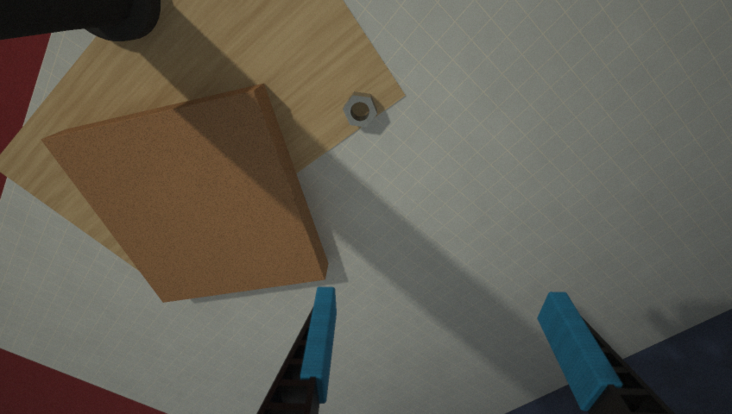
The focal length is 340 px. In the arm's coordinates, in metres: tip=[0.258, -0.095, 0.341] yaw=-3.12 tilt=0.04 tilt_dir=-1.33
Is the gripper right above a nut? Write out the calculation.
Nut: pixel (356, 118)
Where the gripper would land: (398, 102)
Error right in the image ≈ -0.046 m
Error up in the image ≈ -0.016 m
Image right, in the arm's axes = (cos(yaw), sin(yaw)) = (cos(-3.12), sin(-3.12)) = (-1.000, -0.022)
Image up, in the arm's axes = (-sin(yaw), cos(yaw)) = (0.022, -1.000)
Move = error right * image right + error up * image up = -0.046 * (-1.000, -0.022) + (-0.016) * (0.022, -1.000) = (0.046, 0.017) m
New position = tip + move = (0.258, -0.095) + (0.046, 0.017) = (0.304, -0.078) m
Distance to move = sqrt(0.046^2 + 0.017^2) = 0.049 m
Lined up (within 0.02 m)? 0.049 >= 0.02, so no
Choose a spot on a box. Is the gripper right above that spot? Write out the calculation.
Box: pixel (198, 194)
Where the gripper would land: (398, 102)
Error right in the image ≈ -0.232 m
Error up in the image ≈ -0.103 m
Image right, in the arm's axes = (cos(yaw), sin(yaw)) = (cos(-3.12), sin(-3.12)) = (-1.000, -0.022)
Image up, in the arm's axes = (-sin(yaw), cos(yaw)) = (0.022, -1.000)
Move = error right * image right + error up * image up = -0.232 * (-1.000, -0.022) + (-0.103) * (0.022, -1.000) = (0.230, 0.108) m
New position = tip + move = (0.258, -0.095) + (0.230, 0.108) = (0.488, 0.013) m
Distance to move = sqrt(0.230^2 + 0.108^2) = 0.254 m
Lined up (within 0.02 m)? 0.254 >= 0.02, so no
